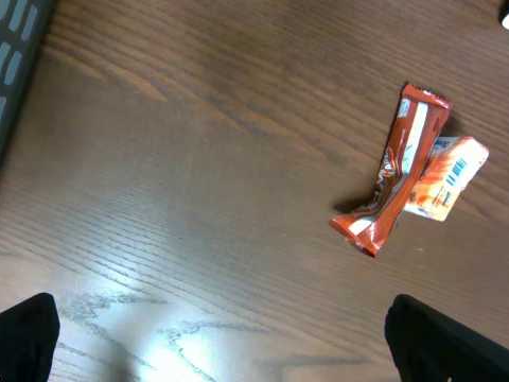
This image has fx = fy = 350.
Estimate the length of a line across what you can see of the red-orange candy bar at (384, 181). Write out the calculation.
Physical size ≈ 17.1 cm
Opposite edges: (351, 243), (433, 94)
Size in the image = √((433 − 351)² + (243 − 94)²) = 170 px
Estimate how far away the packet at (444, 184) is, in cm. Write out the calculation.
Physical size ≈ 7.6 cm
Opposite edges: (429, 217), (467, 137)
Size in the image = √((467 − 429)² + (217 − 137)²) = 89 px
Distance = focal length × physical size ÷ size in the image = 350 × 7.6 ÷ 89 = 29.9 cm
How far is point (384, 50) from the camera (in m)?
0.34
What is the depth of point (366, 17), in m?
0.33
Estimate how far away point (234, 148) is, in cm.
33.2
